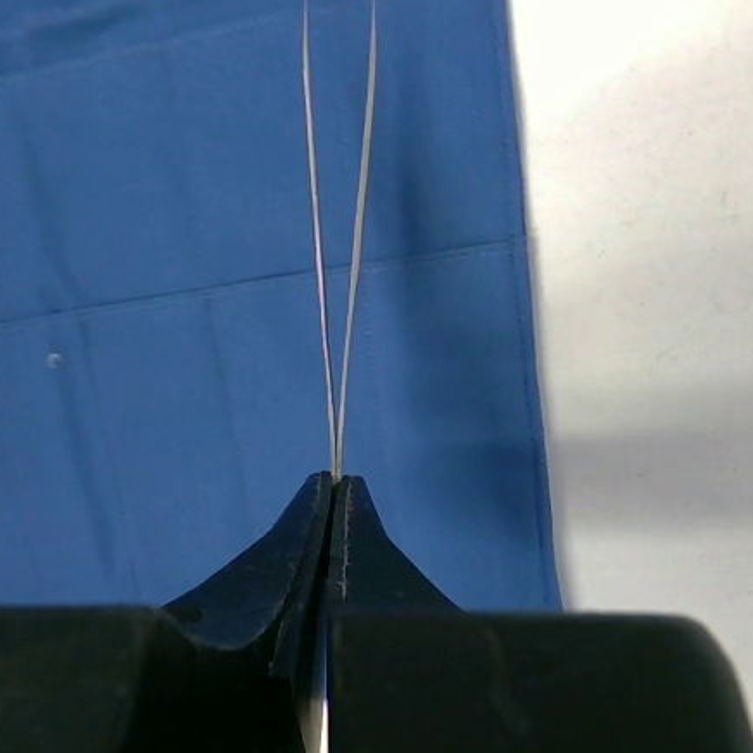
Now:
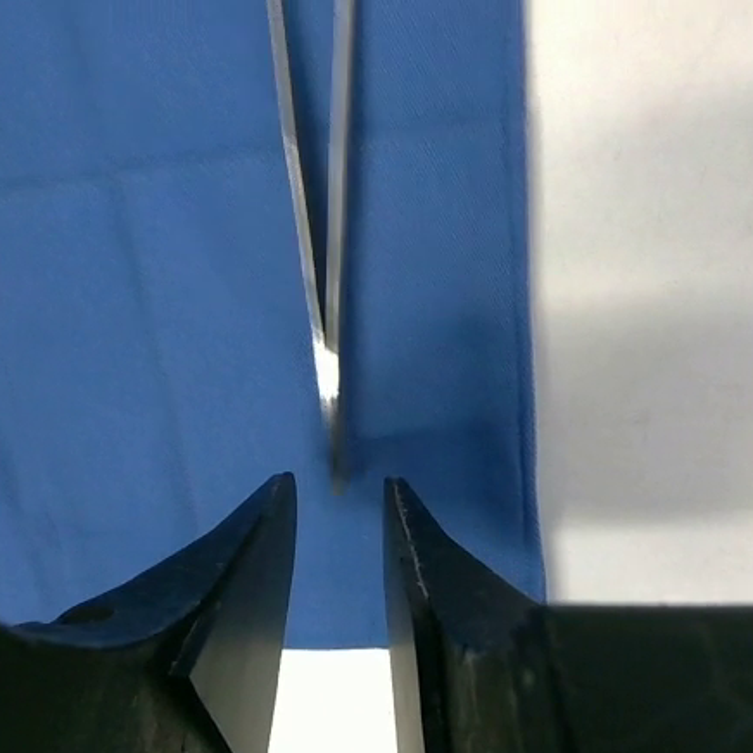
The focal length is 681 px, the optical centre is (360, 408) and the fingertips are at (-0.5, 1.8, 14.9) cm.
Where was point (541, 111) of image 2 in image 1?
[539, 228]
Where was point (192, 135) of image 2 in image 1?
[266, 261]
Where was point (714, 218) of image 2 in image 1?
[687, 301]
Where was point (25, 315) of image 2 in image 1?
[130, 401]
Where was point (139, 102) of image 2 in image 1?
[225, 237]
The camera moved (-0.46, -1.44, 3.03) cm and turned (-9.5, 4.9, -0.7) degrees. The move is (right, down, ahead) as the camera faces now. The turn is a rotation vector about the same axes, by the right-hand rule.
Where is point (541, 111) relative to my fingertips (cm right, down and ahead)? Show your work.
Match in image 1: (539, 228)
Lens distortion: small
Corrected for the turn = (539, 228) rotated by (9.5, -4.9, 0.7) degrees = (490, 107)
Parallax in x = 490 - 541 = -51 px
Pixels from centre = 490 - 360 = 130 px
Depth = (focal length · move right - pixels from centre · move ahead) / parallax = (681 · (-0.46) - 130 · 3.03) / (-51) = (-313.26 - 393.9) / (-51) = -707.16 / (-51) = 13.9 cm
Right of the camera = (x - centre x) · depth / focal length = (541 - 360) · 13.9 / 681 = 3.7 cm
Down from the camera = (y - centre y) · depth / focal length = (111 - 408) · 13.9 / 681 = -6.1 cm
Offset = (right, down, depth) - fingertips = (3.7, -6.1, 13.9) - (-0.5, 1.8, 14.9) = (4.2, -7.9, -1.0) cm
Between the fingers? no
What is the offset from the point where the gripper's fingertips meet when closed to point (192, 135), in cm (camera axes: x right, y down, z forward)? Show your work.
Match in image 1: (266, 261)
Lens distortion: small, but the parallax is too slight for a reliable depth
Estimated depth ≈ 14.6 cm
Right of the camera = (x - centre x) · depth / focal length = (192 - 360) · 14.6 / 681 = -3.6 cm
Down from the camera = (y - centre y) · depth / focal length = (135 - 408) · 14.6 / 681 = -5.9 cm
Offset = (right, down, depth) - fingertips = (-3.6, -5.9, 14.6) - (-0.5, 1.8, 14.9) = (-3.1, -7.7, -0.3) cm
Between the fingers? no
